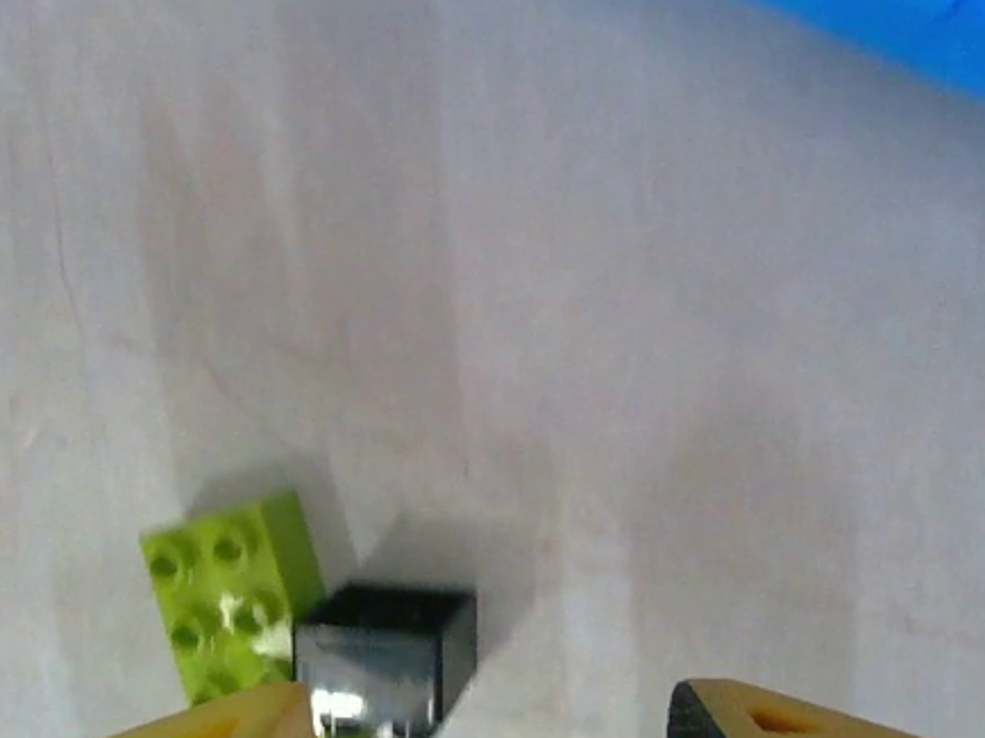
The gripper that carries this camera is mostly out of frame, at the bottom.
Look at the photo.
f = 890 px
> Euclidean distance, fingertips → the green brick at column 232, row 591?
0.115m.
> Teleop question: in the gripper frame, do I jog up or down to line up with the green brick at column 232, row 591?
Down.
